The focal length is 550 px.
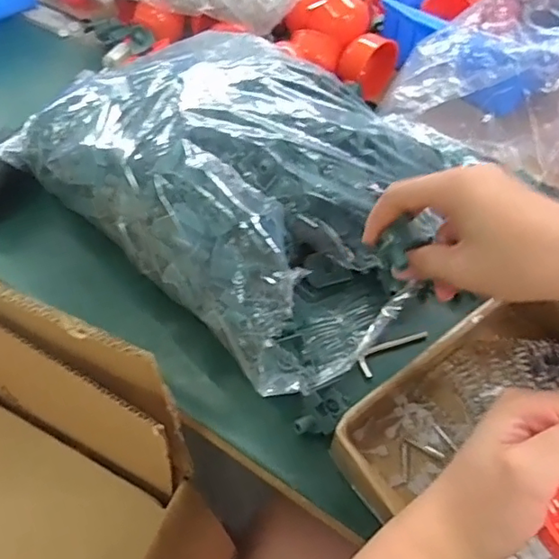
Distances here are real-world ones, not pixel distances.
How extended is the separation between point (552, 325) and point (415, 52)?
0.257 m

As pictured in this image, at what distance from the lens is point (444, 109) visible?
62.5 cm

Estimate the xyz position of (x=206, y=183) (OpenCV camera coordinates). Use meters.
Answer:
(-0.053, -0.069, 0.387)

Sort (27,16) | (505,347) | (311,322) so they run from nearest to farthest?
(505,347) < (311,322) < (27,16)

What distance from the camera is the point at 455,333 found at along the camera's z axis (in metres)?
0.369

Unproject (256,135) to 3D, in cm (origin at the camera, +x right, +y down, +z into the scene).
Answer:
(-1.8, -10.6, 40.3)

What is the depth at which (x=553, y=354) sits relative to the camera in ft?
1.284

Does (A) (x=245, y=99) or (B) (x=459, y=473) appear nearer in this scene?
(B) (x=459, y=473)

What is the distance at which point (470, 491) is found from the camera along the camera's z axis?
253mm

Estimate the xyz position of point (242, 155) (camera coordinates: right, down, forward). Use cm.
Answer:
(-2.8, -9.2, 40.5)

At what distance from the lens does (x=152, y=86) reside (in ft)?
1.431

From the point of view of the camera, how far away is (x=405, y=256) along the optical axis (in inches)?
13.58

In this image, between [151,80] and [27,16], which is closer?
[151,80]

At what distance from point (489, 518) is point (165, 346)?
251 mm

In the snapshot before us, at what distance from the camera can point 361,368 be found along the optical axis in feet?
1.347

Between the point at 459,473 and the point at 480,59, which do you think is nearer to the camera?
the point at 459,473

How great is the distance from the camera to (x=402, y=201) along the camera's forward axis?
1.089 ft

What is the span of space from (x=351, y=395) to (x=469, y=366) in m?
0.081

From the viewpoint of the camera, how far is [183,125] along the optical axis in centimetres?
40.5

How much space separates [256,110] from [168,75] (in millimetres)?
87

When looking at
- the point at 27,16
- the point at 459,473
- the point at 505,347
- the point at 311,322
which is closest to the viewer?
the point at 459,473

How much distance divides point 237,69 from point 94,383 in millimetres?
272

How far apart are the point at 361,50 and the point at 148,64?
0.227 m
